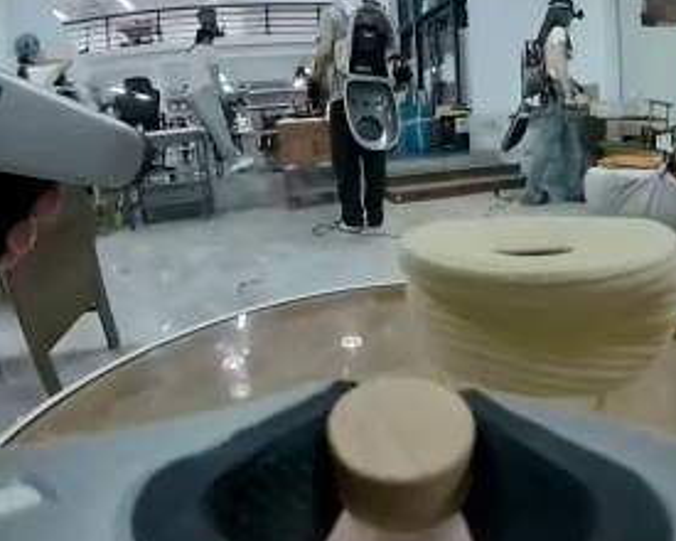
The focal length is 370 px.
Query: What depth does the camera see the spot at pixel (173, 217) at?
(A) 12 feet (B) 8 feet
Result: (A)
Query: What depth does the camera see the spot at pixel (151, 207) at?
(A) 22 feet (B) 6 feet (C) 12 feet (D) 41 feet
Result: (C)
Query: What depth does the camera see the spot at pixel (92, 345) at?
(A) 5 feet (B) 3 feet (C) 2 feet (D) 6 feet
Result: (A)
Query: What depth does the camera see the spot at pixel (121, 313) at?
(A) 5 feet (B) 8 feet
Result: (A)
Query: What depth does the camera see the spot at pixel (628, 62) at?
(A) 8 feet (B) 15 feet (C) 4 feet
Result: (A)
Query: What depth does the camera see the spot at pixel (352, 242) at?
(A) 8 feet (B) 11 feet (C) 16 feet (D) 23 feet
Result: (A)
